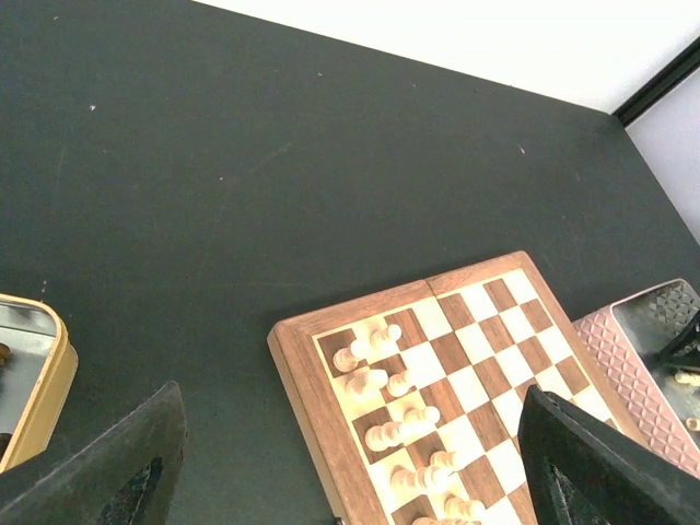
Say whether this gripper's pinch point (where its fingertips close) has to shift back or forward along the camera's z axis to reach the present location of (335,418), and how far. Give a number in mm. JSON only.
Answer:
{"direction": "forward", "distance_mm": 190}

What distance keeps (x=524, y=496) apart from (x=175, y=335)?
0.28 meters

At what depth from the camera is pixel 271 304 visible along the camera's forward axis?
13.26 inches

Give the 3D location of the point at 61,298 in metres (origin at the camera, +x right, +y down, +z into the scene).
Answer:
(-0.192, 0.022, 0.281)

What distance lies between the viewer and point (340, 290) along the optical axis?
1.208 feet

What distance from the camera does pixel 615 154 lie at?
70.9cm

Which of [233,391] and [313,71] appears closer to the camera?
[233,391]

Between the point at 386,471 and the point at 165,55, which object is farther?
the point at 165,55

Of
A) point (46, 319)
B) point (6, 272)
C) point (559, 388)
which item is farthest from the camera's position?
point (559, 388)

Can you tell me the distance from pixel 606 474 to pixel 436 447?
0.850 feet

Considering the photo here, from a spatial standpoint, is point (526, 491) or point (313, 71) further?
point (313, 71)

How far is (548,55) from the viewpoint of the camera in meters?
0.68

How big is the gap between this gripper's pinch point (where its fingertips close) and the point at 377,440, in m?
0.20

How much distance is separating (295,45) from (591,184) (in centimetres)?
45.9

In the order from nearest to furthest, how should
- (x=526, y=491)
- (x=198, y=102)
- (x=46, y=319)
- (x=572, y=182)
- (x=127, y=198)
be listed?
(x=46, y=319), (x=526, y=491), (x=127, y=198), (x=198, y=102), (x=572, y=182)

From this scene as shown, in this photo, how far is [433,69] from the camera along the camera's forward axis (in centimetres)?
61.8

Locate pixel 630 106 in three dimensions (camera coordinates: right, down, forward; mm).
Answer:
(530, -302, 804)

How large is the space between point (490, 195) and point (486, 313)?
0.625 feet

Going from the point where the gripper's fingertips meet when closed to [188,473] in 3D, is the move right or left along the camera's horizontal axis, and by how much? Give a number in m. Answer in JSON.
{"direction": "left", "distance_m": 0.100}

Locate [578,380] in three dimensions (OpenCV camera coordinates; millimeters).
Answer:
(206, 104, 387)

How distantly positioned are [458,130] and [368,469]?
1.443 ft

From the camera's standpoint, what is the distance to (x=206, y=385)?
28.9 cm

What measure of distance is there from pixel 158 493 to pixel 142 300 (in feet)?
0.80

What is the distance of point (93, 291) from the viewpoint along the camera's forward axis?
0.953ft

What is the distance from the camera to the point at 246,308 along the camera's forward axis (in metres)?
0.33

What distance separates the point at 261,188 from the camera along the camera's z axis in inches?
15.34

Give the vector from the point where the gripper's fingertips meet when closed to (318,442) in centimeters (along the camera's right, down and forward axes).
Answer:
(-2.2, 8.1, 18.0)
